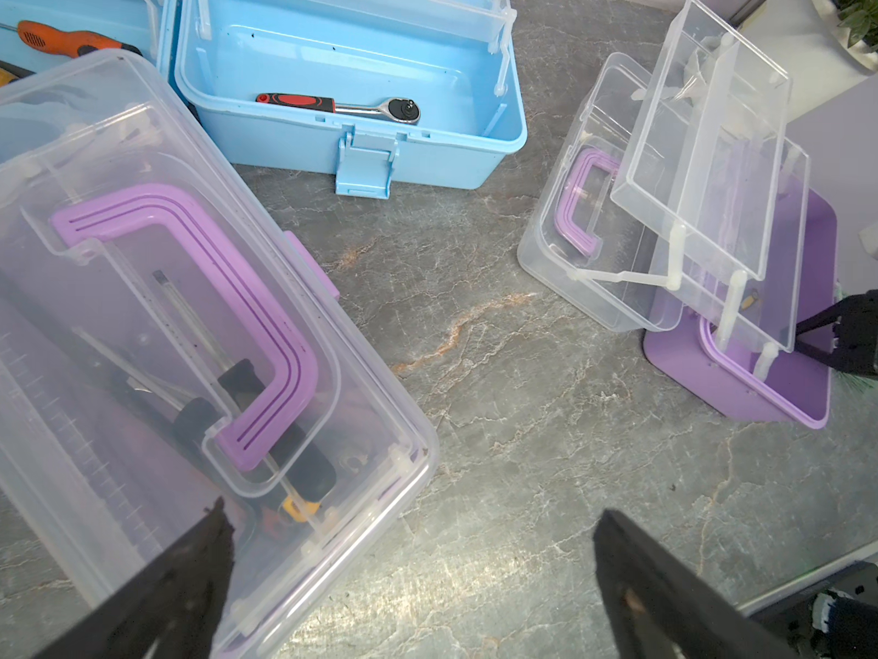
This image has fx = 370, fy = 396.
> How big is the sideways gap from the hand to the ratchet wrench at [399, 111], and which way? [centimeters]
0.4 left
> How far past the fingertips, in the pointing direction, is the ratchet wrench at [399, 111]? [centimeters] Leave out the unit.
34.2
> how much do we shift the wrist sideways to center the fingers on the orange-handled screwdriver at [55, 42]
[centimeters]
26.6 left
> Looking at this photo, what's the depth of the orange-handled screwdriver at [55, 42]? [centimeters] Leave out the unit.
28.2
